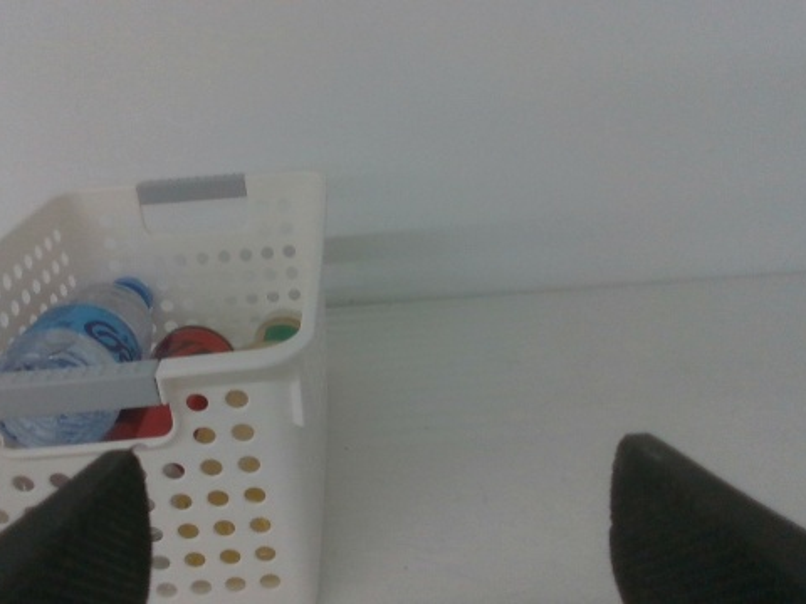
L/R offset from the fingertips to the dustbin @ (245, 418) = 4.3 centimetres to the left
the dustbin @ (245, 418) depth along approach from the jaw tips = 13.9 centimetres
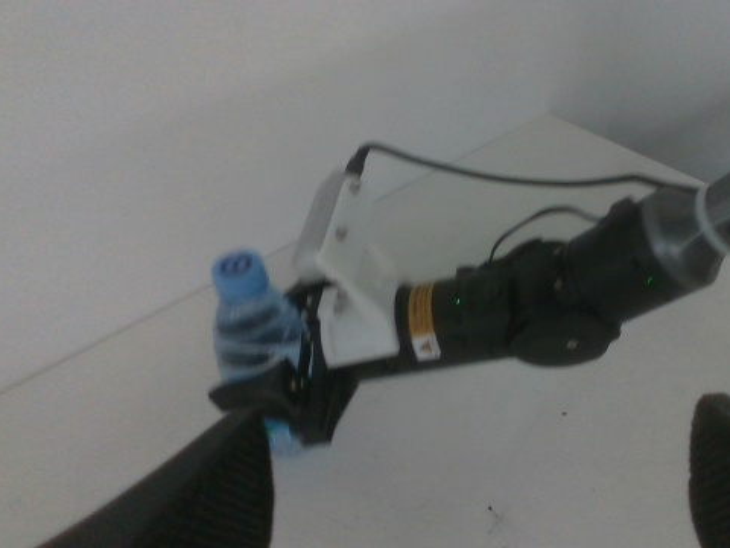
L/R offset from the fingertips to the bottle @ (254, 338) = 13.0 centimetres to the left
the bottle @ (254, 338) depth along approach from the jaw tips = 28.4 centimetres
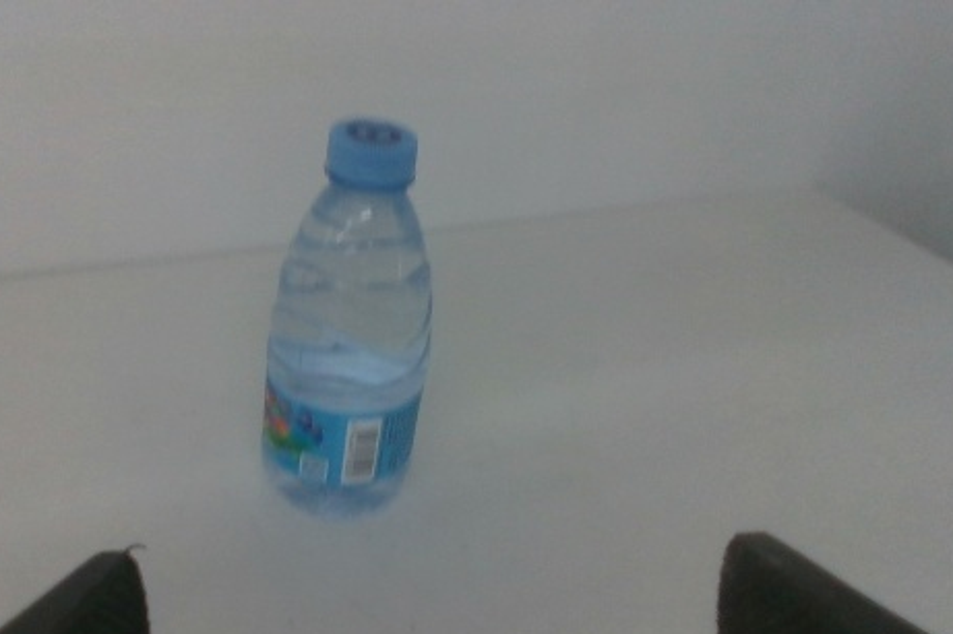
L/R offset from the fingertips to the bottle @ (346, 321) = 2.3 centimetres to the left
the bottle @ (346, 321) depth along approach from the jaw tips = 21.7 centimetres
